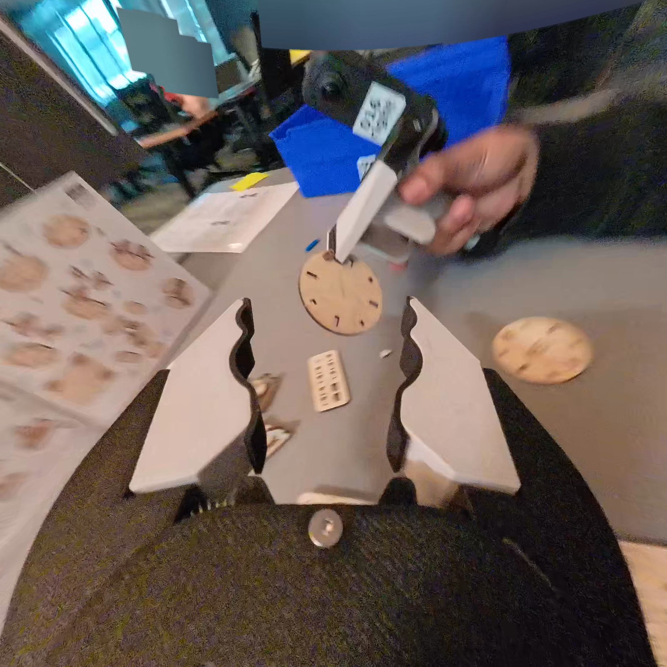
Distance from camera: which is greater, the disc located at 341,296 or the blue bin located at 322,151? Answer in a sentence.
I'd go with the blue bin.
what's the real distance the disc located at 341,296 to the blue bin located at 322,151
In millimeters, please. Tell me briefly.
Looks like 338 mm.
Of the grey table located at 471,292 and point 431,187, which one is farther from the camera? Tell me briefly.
The grey table located at 471,292.
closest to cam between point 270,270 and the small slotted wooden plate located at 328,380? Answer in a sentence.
The small slotted wooden plate located at 328,380 is nearer the lens.
